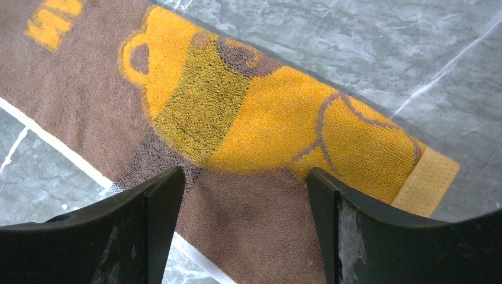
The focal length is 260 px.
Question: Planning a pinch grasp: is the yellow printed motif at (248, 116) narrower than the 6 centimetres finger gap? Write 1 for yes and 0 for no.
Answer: 0

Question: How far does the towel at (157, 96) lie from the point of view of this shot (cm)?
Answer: It's 17.7 centimetres away.

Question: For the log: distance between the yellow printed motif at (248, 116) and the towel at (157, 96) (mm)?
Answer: It comes to 66 millimetres.

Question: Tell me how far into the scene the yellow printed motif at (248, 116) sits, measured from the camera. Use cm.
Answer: Looks like 16.2 centimetres.

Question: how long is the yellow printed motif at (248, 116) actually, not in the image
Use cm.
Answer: About 20.6 centimetres.

